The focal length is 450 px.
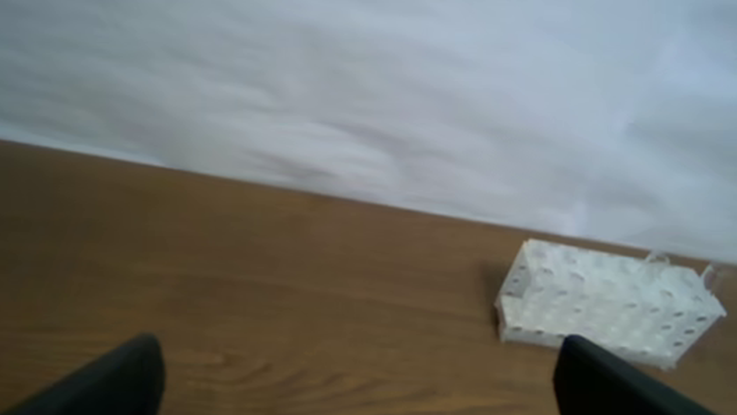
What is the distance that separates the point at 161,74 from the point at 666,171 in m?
0.630

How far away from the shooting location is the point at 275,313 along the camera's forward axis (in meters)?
0.451

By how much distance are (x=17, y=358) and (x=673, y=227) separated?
2.448ft

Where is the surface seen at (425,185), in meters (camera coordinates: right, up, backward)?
(0.074, 0.030, -0.599)

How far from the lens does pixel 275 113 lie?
555mm

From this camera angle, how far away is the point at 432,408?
0.399m

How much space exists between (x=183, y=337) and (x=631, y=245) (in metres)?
0.579

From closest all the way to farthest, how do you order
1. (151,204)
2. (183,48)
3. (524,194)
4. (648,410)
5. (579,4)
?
(648,410) < (579,4) < (183,48) < (151,204) < (524,194)

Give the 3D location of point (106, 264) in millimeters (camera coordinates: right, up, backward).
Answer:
(-274, -60, -466)

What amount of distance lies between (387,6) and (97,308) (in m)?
0.418

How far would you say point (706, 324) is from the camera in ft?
1.415

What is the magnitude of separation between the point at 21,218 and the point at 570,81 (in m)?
0.636

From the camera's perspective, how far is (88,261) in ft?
1.526

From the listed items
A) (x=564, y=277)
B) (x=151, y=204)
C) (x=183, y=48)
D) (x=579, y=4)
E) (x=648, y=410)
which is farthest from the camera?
(x=151, y=204)

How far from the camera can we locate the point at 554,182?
582mm

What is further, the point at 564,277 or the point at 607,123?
the point at 607,123

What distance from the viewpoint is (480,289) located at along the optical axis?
0.526m

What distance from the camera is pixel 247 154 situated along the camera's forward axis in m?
0.593

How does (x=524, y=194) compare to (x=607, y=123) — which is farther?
(x=524, y=194)

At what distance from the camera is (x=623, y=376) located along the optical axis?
0.250 ft

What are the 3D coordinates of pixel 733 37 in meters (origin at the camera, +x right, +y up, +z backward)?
(0.377, 0.176, -0.470)

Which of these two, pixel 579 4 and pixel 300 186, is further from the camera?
pixel 300 186

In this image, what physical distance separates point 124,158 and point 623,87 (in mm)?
633
